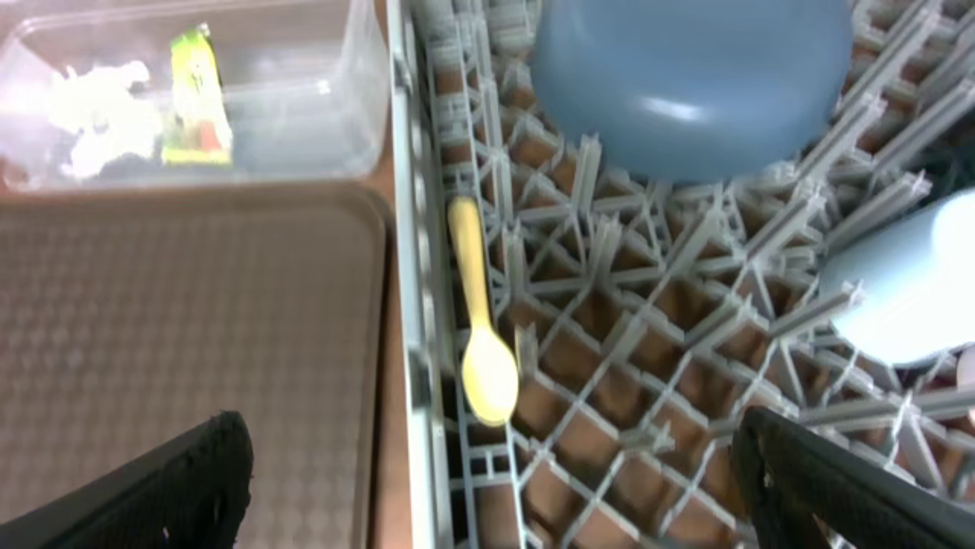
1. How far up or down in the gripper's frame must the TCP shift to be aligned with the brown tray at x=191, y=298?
down 100 mm
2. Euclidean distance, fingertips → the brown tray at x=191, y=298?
approx. 351 mm
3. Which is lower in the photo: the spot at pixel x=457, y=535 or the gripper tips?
the spot at pixel x=457, y=535
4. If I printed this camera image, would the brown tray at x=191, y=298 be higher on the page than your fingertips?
yes
